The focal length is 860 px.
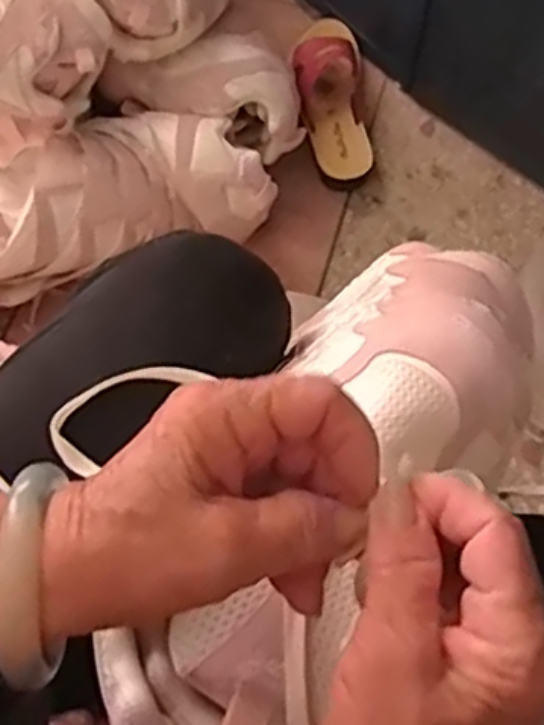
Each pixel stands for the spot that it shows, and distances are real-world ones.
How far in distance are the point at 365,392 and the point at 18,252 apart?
0.51 meters

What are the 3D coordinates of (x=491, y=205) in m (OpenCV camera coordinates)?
(0.255, -0.184, 0.972)

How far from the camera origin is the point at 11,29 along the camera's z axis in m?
0.76

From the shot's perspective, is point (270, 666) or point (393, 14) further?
point (393, 14)

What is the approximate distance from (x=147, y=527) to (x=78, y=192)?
600 millimetres

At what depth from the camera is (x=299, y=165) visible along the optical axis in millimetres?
962

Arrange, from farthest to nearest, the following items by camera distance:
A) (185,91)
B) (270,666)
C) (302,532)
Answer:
1. (185,91)
2. (270,666)
3. (302,532)

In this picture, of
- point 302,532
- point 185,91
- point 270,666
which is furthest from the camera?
point 185,91

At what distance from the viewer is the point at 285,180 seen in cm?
96.6

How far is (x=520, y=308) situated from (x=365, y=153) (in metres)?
0.46

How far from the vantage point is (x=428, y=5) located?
0.88m

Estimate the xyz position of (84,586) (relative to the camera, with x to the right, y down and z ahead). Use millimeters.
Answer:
(-54, 63, 261)

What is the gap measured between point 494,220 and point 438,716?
2.597ft

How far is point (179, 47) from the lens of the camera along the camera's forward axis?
85.8cm

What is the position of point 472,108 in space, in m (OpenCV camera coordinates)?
(0.222, -0.282, 0.914)

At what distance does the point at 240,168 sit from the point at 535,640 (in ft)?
2.13

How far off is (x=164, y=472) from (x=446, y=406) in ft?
0.55

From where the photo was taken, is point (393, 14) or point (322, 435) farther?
point (393, 14)

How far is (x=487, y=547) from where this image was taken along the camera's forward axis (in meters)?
0.27

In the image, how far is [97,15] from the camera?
2.576ft

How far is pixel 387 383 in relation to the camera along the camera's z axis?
1.298 ft

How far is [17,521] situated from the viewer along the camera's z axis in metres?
0.27
